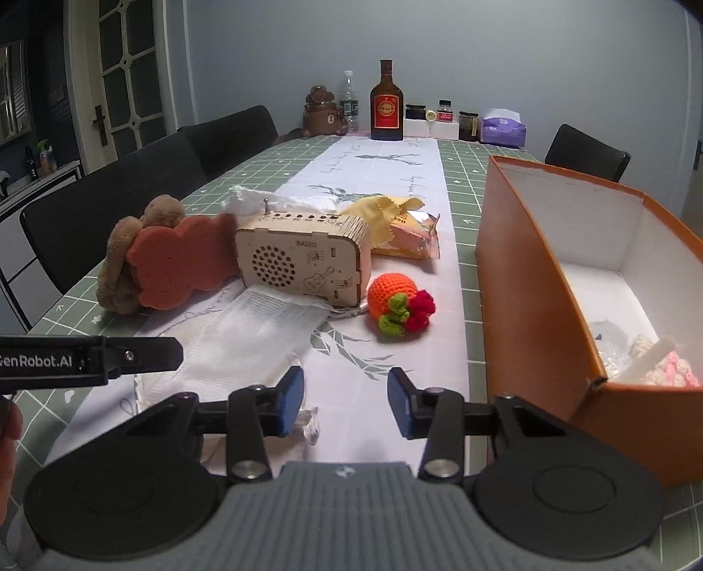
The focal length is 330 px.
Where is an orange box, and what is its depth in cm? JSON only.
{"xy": [572, 251], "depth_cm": 33.0}
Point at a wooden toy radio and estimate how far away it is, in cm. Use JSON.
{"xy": [294, 252], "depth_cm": 26.8}
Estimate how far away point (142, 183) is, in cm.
50.7
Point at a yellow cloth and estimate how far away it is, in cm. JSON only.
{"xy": [377, 211], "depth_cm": 32.0}
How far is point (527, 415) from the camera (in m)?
0.077
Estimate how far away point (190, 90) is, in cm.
104.9
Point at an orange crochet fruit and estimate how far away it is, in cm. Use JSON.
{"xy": [389, 284], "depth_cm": 25.4}
